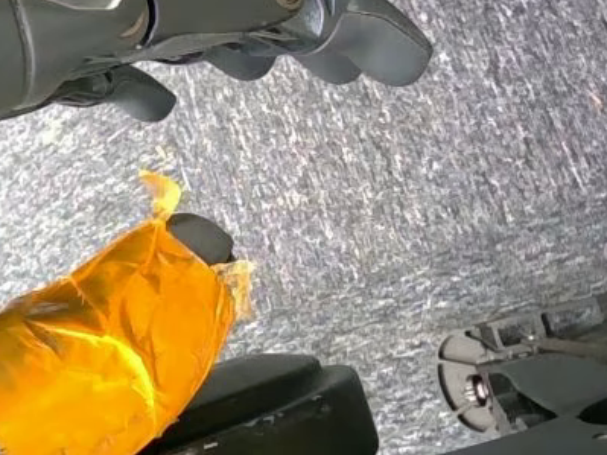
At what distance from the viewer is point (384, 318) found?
455 millimetres

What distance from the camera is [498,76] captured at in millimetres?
406

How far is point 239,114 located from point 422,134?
15.4 centimetres

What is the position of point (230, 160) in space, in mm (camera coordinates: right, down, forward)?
(-59, -53, 524)

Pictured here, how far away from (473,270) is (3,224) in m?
0.54

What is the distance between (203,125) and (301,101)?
9.9 centimetres

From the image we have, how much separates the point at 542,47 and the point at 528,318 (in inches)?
6.11

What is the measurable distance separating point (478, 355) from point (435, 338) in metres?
0.03

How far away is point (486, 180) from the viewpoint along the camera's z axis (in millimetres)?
412

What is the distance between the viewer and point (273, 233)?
1.653 ft

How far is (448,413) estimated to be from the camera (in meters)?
0.43

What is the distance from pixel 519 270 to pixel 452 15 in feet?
0.53

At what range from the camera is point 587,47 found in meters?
0.38

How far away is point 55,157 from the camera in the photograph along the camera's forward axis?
2.168 ft

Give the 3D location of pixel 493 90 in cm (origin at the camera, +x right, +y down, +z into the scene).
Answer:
(11.2, -8.1, 40.7)

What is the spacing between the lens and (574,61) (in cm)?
38.2

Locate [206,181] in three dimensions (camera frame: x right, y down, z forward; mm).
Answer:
(-81, -37, 540)

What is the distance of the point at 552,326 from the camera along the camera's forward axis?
390 millimetres
